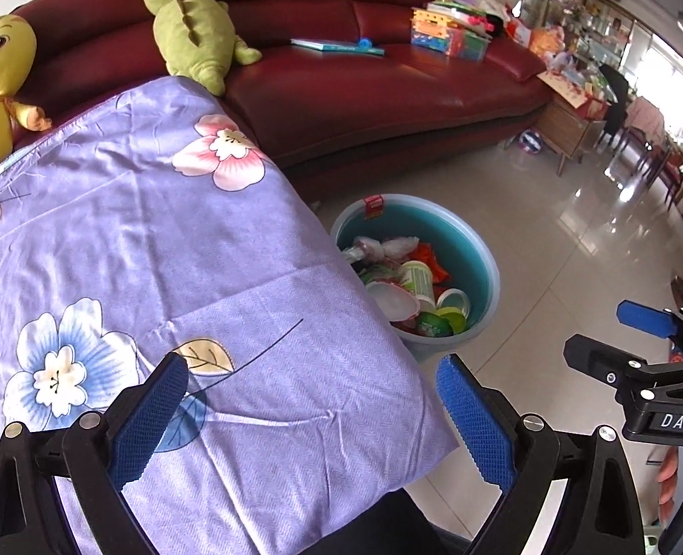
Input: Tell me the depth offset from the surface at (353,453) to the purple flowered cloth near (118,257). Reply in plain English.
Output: It's 2.3 inches deeper.
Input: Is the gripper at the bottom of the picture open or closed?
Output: It is open.
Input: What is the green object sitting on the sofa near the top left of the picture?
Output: It is a green stuffed toy.
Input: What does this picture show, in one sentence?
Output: A gripper with blue pads is held over a purple flowered cloth in a living room, with a red sofa behind it and a blue tub of assorted items on the tiled floor.
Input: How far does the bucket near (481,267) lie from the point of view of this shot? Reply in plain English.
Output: I'd estimate 16.0 inches.
